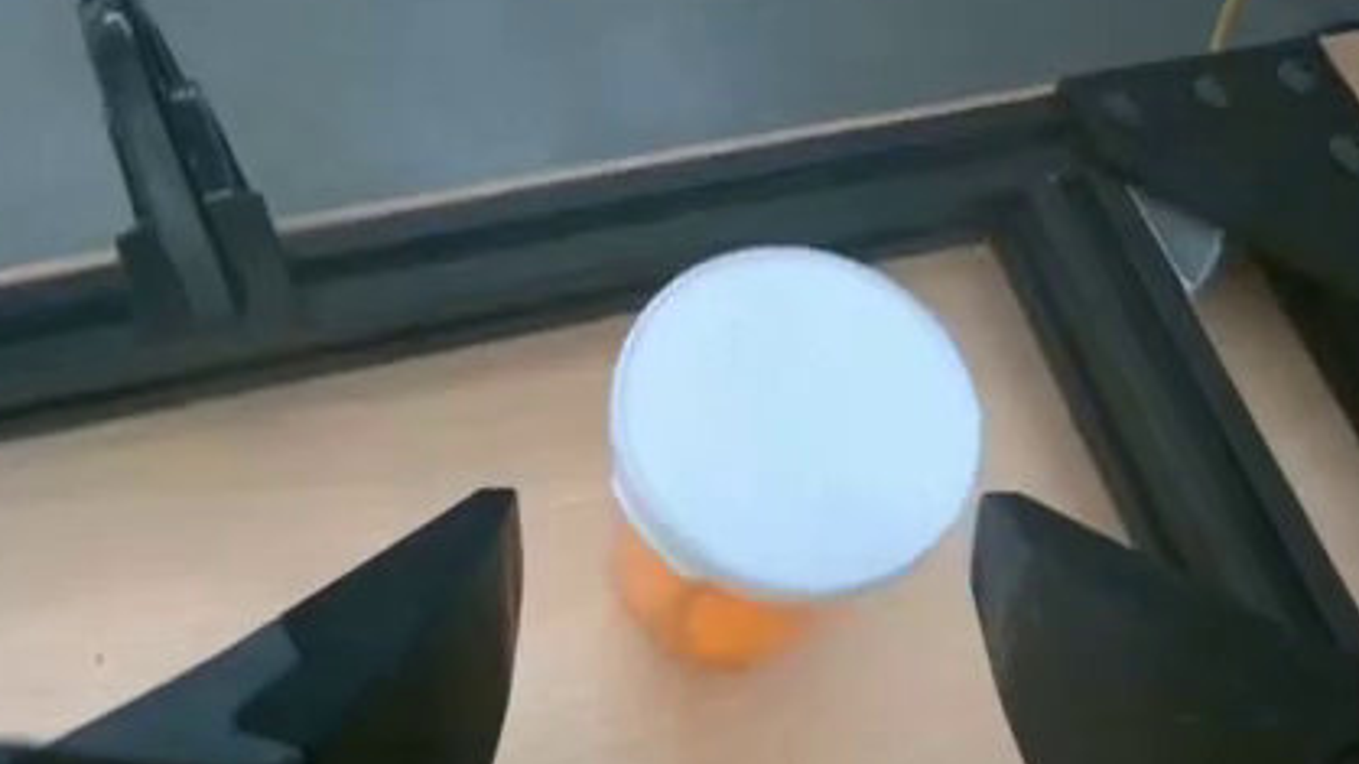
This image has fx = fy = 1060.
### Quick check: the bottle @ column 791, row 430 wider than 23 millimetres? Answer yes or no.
yes

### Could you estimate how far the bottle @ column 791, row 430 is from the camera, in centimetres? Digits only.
13.0

